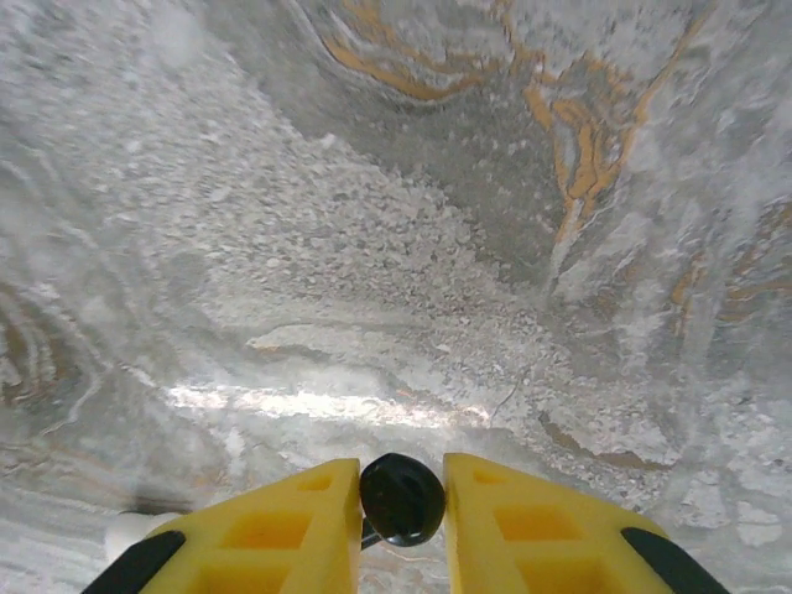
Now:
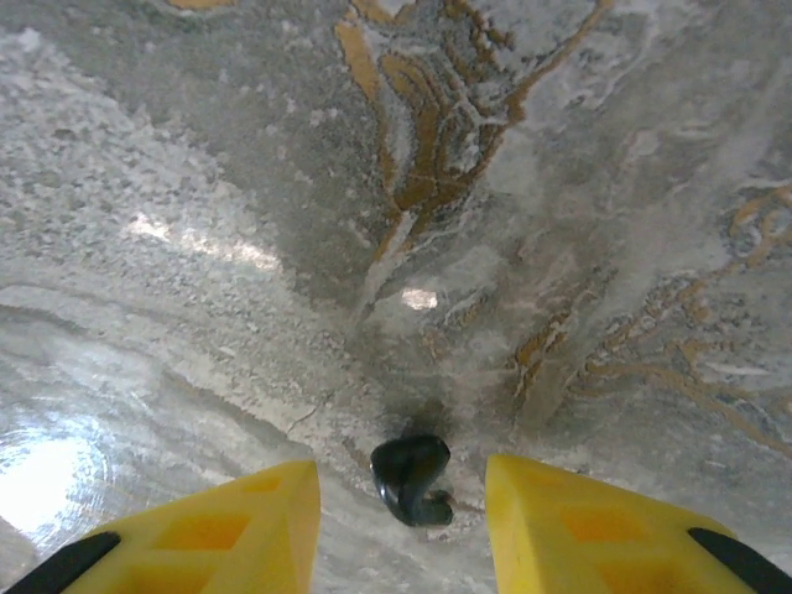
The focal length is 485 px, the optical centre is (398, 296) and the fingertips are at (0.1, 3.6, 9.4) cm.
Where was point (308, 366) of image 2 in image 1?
[509, 347]
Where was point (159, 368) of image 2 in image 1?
[385, 379]
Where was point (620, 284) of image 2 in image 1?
[736, 218]
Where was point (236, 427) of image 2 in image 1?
[447, 425]
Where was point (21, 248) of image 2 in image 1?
[291, 292]
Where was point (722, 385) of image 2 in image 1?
out of view
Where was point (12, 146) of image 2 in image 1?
[301, 214]
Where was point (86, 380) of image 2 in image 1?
[322, 406]
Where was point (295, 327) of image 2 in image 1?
[498, 312]
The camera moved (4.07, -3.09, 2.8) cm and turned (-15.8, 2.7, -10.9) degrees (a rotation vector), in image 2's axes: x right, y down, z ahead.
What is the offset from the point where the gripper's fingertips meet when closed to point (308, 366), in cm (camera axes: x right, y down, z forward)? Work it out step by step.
Same point in image 1: (509, 347)
Lens distortion: small
Corrected for the turn = (509, 347) rotated by (15.8, -2.7, 10.9) degrees = (487, 231)
Parallax in x = 487 − 308 = 179 px
Pixels from centre = 487 − 398 = 89 px
Depth = (focal length × move right − pixels from centre × move ahead) ÷ parallax = (485 × 4.07 − 89 × 2.8) ÷ 179 = (1973.95 − 249.2) ÷ 179 = 1724.75 ÷ 179 = 9.6 cm
Right of the camera = (x − centre x) × depth ÷ focal length = (308 − 398) × 9.6 ÷ 485 = -1.8 cm
Down from the camera = (y − centre y) × depth ÷ focal length = (366 − 296) × 9.6 ÷ 485 = 1.4 cm
From the fingertips = (right, down, depth) − fingertips = (-1.8, 1.4, 9.6) − (0.1, 3.6, 9.4) = (-1.9, -2.2, 0.2) cm
Between the fingers? no
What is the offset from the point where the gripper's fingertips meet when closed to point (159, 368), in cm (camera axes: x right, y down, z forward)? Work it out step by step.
Same point in image 1: (385, 379)
Lens distortion: small
Corrected for the turn = (385, 379) rotated by (15.8, -2.7, 10.9) degrees = (360, 239)
Parallax in x = 360 − 159 = 201 px
Pixels from centre = 360 − 398 = -38 px
Depth = (focal length × move right − pixels from centre × move ahead) ÷ parallax = (485 × 4.07 − (-38) × 2.8) ÷ 201 = (1973.95 − (-106.4)) ÷ 201 = 2080.35 ÷ 201 = 10.3 cm
Right of the camera = (x − centre x) × depth ÷ focal length = (159 − 398) × 10.3 ÷ 485 = -5.1 cm
Down from the camera = (y − centre y) × depth ÷ focal length = (368 − 296) × 10.3 ÷ 485 = 1.5 cm
From the fingertips = (right, down, depth) − fingertips = (-5.1, 1.5, 10.3) − (0.1, 3.6, 9.4) = (-5.2, -2.1, 0.9) cm
Between the fingers? no
